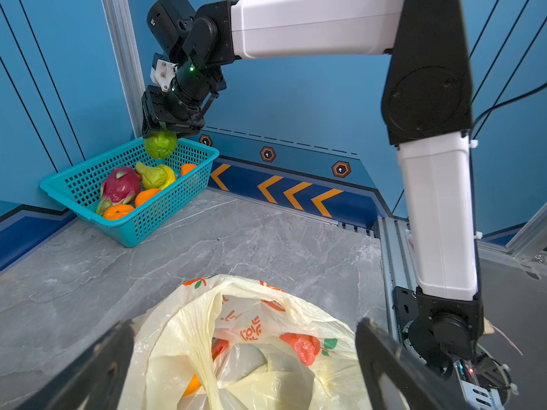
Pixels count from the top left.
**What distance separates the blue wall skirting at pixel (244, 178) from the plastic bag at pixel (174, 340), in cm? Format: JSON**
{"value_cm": 53.8}

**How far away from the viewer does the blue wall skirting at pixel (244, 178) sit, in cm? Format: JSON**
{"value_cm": 71.1}

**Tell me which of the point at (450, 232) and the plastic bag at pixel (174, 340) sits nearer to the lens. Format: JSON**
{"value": "plastic bag at pixel (174, 340)"}

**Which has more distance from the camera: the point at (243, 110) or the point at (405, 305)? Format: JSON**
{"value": "point at (243, 110)"}

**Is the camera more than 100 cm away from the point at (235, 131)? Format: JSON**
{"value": false}

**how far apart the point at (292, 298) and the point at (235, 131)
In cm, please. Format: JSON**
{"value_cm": 47.7}

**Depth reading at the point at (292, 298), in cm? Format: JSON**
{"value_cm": 28.5}

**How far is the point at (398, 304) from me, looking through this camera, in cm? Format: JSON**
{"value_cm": 45.4}

